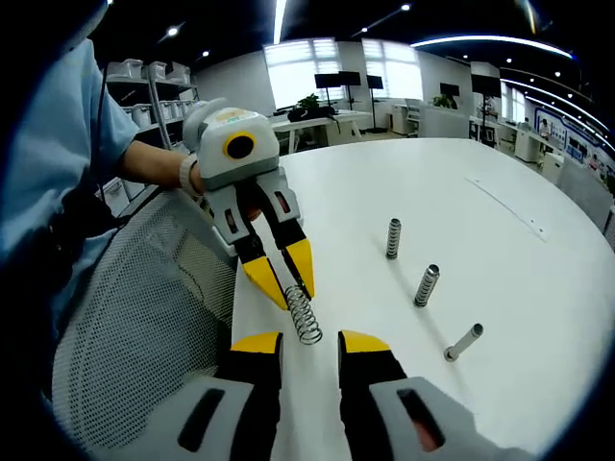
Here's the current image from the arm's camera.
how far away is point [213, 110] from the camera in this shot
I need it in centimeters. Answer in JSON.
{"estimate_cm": 14.4}
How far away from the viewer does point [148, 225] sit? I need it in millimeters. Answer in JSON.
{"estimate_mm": 210}
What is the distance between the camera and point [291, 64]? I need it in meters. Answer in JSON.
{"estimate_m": 3.085}
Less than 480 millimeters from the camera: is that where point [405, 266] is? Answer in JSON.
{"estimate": true}
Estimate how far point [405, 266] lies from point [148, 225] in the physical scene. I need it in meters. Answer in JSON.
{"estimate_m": 0.353}
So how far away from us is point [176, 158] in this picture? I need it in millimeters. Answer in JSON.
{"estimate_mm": 221}
